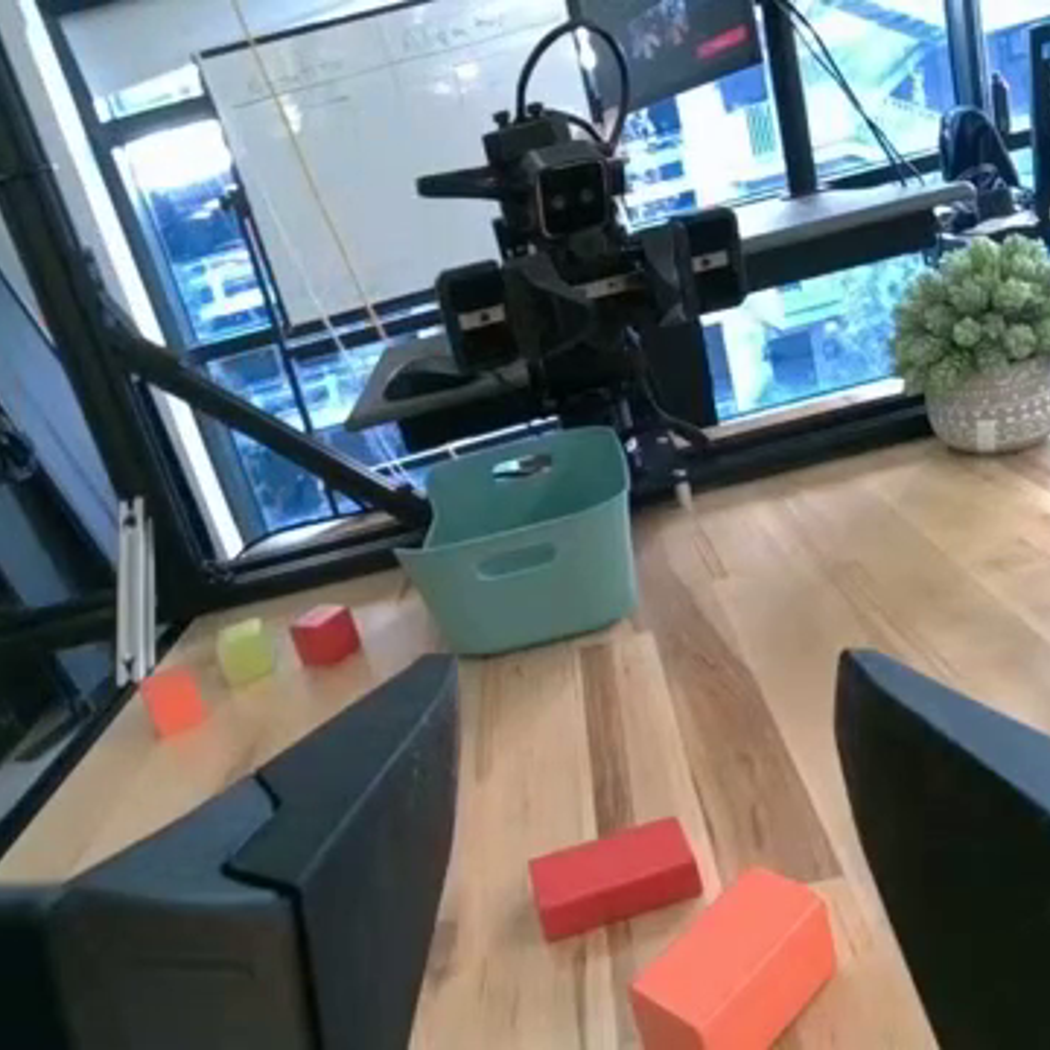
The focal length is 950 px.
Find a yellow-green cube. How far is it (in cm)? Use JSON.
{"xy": [243, 643], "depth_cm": 62.7}
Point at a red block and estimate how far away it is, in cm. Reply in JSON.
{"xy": [619, 876], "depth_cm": 34.1}
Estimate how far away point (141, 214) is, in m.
3.105
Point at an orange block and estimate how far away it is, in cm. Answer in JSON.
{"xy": [730, 987], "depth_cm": 26.7}
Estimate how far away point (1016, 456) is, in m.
0.671
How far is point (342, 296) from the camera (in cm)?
309.7
